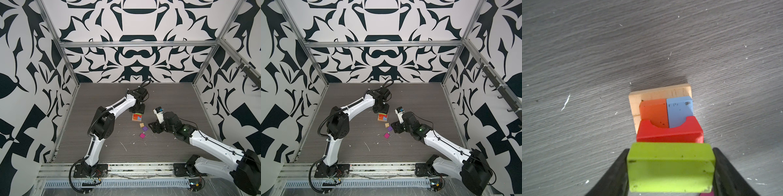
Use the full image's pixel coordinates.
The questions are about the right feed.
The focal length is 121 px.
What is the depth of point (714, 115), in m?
0.173
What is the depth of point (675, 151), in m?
0.085
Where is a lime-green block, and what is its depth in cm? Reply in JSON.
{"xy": [670, 172], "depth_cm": 8.3}
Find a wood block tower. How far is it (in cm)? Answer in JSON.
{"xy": [668, 133], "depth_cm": 10.9}
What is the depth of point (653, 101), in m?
0.140
